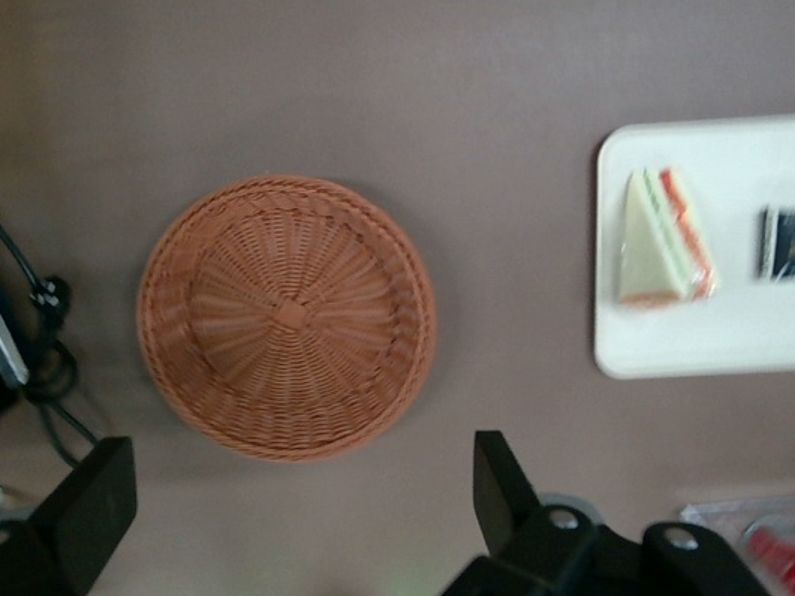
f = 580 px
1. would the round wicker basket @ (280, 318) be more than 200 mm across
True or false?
true
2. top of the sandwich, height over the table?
104 mm
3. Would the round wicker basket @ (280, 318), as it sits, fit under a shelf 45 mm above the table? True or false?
false
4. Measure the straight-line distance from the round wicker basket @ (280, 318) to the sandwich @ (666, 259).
383 mm
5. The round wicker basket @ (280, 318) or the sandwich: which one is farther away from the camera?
the round wicker basket
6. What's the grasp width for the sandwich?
80 mm
